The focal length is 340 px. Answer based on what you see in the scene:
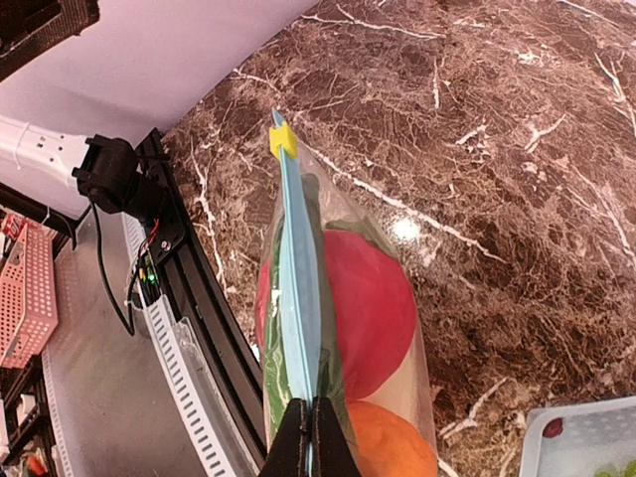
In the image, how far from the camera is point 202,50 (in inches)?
21.21

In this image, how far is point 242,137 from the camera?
465 millimetres

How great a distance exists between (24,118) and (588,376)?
83.1 centimetres

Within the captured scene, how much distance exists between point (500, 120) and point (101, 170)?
46.2 centimetres

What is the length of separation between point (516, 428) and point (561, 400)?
4.3 cm

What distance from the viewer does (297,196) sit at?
0.411 feet

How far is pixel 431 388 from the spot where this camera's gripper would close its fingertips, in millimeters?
198

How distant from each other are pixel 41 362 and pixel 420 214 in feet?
2.51

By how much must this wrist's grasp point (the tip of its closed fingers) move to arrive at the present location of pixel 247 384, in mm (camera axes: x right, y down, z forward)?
(-62, 95, 228)

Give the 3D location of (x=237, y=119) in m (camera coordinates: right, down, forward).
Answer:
(-0.109, -0.182, 0.488)

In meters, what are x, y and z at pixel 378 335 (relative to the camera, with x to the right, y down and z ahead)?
(0.026, 0.036, 0.122)

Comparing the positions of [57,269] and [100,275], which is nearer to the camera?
[100,275]

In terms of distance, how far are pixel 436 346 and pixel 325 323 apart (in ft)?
0.64

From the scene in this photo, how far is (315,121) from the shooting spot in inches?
16.22

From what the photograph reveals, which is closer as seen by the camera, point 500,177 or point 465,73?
point 500,177

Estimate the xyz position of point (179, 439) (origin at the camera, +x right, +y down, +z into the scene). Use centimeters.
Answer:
(-15.1, 23.4, 33.2)

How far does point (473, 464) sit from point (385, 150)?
31.3 cm

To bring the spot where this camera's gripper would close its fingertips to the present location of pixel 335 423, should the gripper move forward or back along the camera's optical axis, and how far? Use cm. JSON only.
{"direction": "back", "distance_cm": 1.8}

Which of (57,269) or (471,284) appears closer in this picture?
(471,284)

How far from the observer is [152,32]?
47.0 cm

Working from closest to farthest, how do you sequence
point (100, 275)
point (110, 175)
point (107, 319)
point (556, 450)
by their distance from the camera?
point (556, 450) → point (110, 175) → point (107, 319) → point (100, 275)

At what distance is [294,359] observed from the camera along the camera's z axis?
0.318 ft

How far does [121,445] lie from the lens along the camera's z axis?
0.37 m

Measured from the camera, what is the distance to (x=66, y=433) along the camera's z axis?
1.415ft

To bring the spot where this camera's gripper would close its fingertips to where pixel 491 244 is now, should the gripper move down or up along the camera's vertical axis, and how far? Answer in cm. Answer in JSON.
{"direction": "up", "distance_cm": 4.7}

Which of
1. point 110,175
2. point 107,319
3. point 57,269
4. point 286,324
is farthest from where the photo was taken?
point 57,269

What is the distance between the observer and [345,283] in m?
0.12
